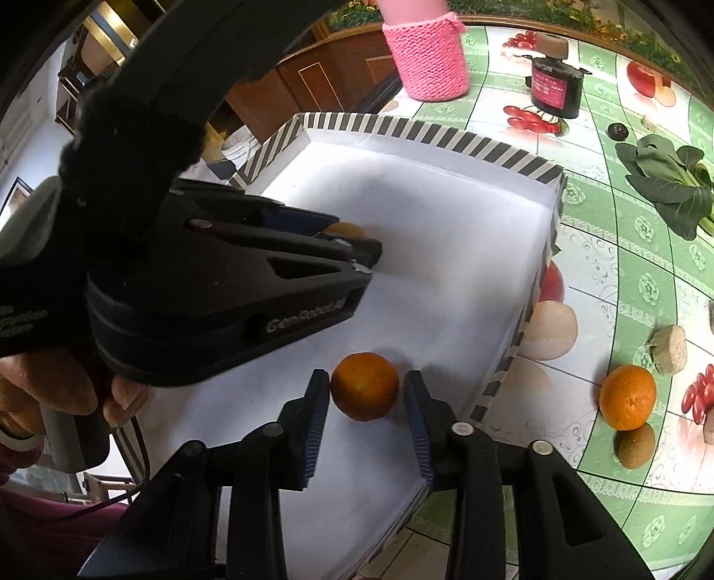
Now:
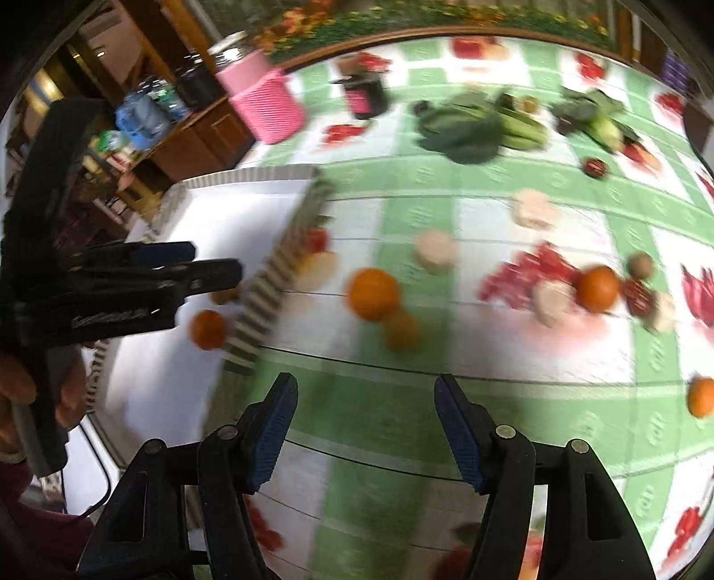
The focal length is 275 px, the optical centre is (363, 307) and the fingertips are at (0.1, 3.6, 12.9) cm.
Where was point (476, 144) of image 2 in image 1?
[687, 214]
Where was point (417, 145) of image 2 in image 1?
[628, 181]
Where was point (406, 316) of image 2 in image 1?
[650, 427]
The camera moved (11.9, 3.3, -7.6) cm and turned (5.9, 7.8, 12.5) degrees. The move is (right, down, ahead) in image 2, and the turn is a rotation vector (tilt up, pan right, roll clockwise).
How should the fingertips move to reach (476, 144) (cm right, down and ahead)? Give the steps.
In image 1: (687, 214)
Lens distortion: too large to triangulate
Estimated depth: about 20.7 cm
Right of the camera: about 10.5 cm
Down from the camera: about -15.1 cm
From the fingertips = (right, down, depth) - fingertips = (10.5, -15.1, 20.7) - (0.1, 3.6, 12.9) = (10.4, -18.7, 7.8) cm
Would the fingertips close on that exact spot? no
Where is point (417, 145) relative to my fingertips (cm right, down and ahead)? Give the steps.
In image 1: (628, 181)
Lens distortion: too large to triangulate
Estimated depth: about 24.1 cm
Right of the camera: about 5.5 cm
Down from the camera: about -16.5 cm
From the fingertips = (right, down, depth) - fingertips = (5.5, -16.5, 24.1) - (0.1, 3.6, 12.9) = (5.4, -20.1, 11.2) cm
Would the fingertips close on that exact spot? no
